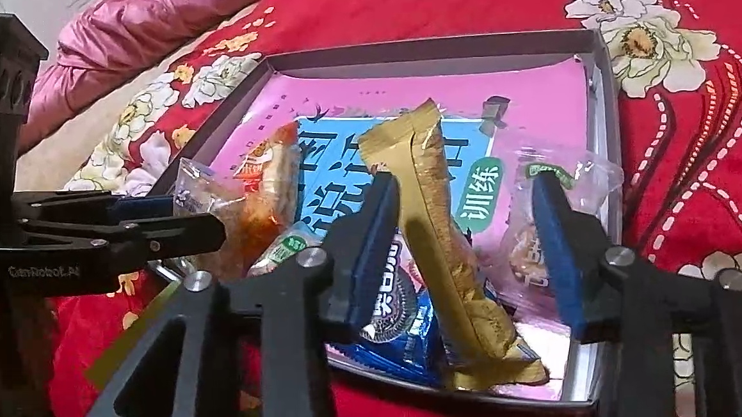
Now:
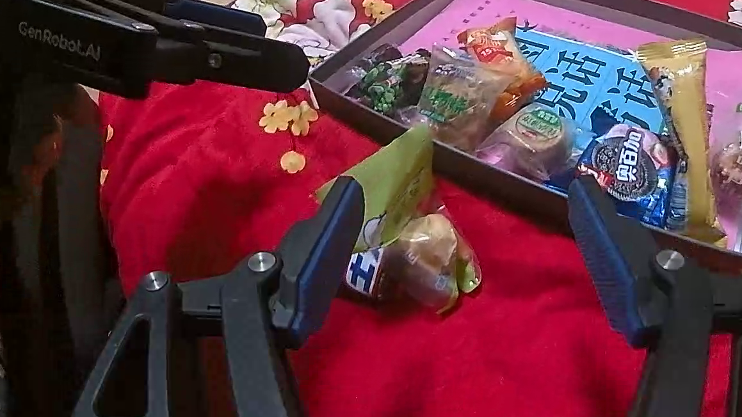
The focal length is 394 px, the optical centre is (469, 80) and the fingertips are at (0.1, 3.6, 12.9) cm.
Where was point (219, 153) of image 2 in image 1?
[85, 321]
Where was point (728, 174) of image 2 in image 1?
[524, 274]
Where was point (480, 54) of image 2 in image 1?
[243, 178]
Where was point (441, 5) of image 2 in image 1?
[238, 116]
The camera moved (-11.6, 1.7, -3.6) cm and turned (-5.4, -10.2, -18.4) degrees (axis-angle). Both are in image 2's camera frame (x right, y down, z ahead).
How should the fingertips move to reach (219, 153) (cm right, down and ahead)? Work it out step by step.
Match in image 1: (85, 321)
Lens distortion: too large to triangulate
Estimated depth ≈ 23.6 cm
Right of the camera ≈ -17.7 cm
Down from the camera ≈ 5.2 cm
From the fingertips = (right, down, depth) − fingertips = (-17.7, 5.2, 23.6) − (0.1, 3.6, 12.9) = (-17.8, 1.6, 10.7) cm
Would the fingertips close on that exact spot? no
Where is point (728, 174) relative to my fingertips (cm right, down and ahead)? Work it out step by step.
Match in image 1: (524, 274)
Lens distortion: too large to triangulate
Estimated depth ≈ 17.3 cm
Right of the camera ≈ 13.9 cm
Down from the camera ≈ 5.0 cm
From the fingertips = (right, down, depth) − fingertips = (13.9, 5.0, 17.3) − (0.1, 3.6, 12.9) = (13.8, 1.4, 4.4) cm
Would the fingertips close on that exact spot? no
